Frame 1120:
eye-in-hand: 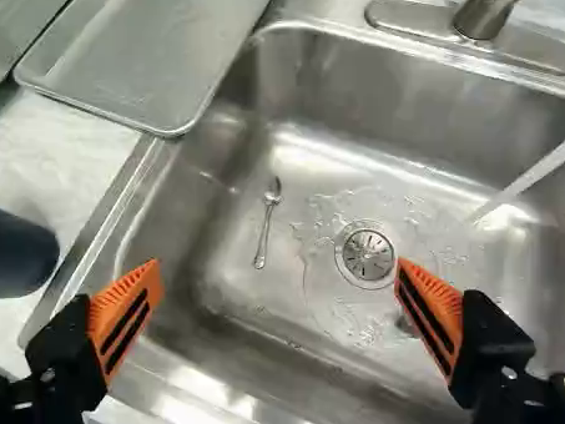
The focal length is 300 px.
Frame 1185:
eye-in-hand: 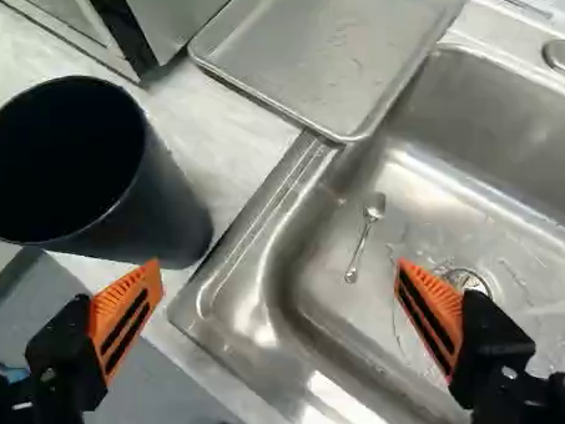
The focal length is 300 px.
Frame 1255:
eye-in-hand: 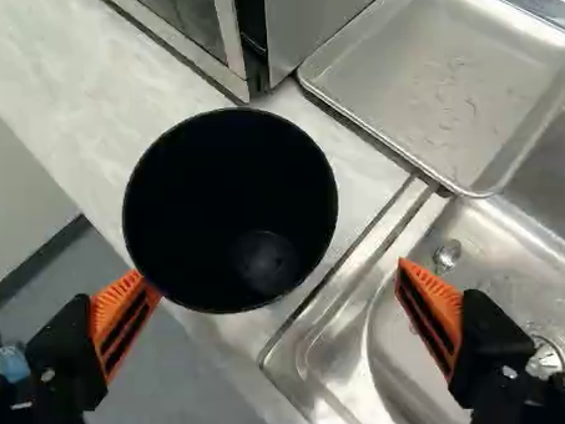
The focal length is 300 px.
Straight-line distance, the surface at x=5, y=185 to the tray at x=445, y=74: 114.3 cm.
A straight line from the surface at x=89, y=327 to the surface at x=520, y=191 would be 56.8 cm long.
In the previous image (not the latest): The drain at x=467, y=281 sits 49.6 cm from the camera.
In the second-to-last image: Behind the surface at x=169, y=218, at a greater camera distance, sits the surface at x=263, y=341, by 7.8 cm.
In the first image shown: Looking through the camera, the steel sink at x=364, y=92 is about 43.5 cm away.
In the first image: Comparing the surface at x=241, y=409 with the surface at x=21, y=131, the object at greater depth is the surface at x=21, y=131.
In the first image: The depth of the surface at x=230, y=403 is 25.5 cm.
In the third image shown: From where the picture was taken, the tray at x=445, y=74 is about 35.2 cm away.
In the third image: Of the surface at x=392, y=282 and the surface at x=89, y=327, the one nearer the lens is the surface at x=89, y=327.
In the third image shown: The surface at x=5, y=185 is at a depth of 85.7 cm.
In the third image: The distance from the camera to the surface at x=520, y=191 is 46.4 cm.
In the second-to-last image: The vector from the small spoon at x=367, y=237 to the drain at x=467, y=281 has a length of 17.2 cm.
